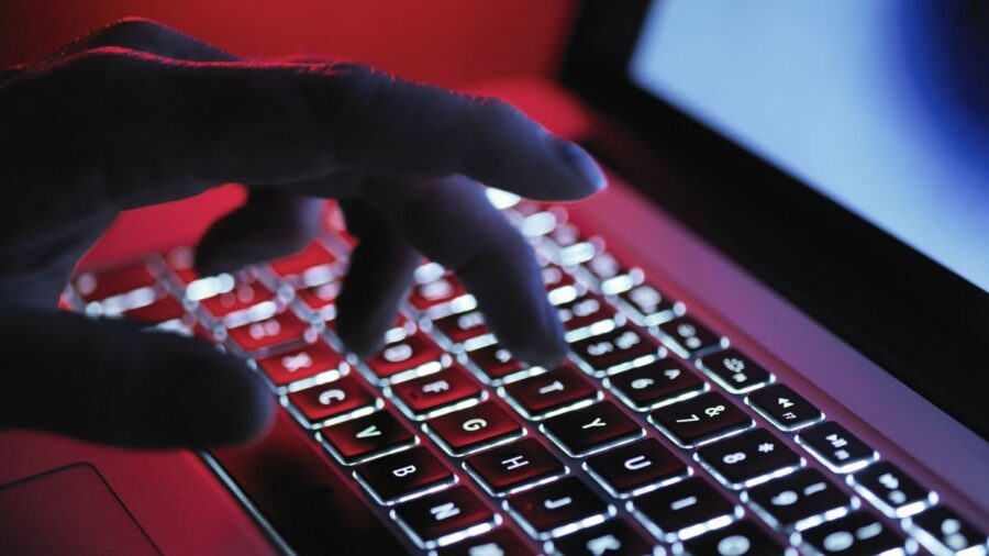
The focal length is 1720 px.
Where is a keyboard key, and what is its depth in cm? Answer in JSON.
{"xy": [799, 500], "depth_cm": 25.8}
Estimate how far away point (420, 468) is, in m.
0.265
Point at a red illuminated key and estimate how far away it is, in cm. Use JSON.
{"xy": [591, 429], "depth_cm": 27.4}
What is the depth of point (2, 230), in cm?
24.2
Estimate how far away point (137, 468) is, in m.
0.265
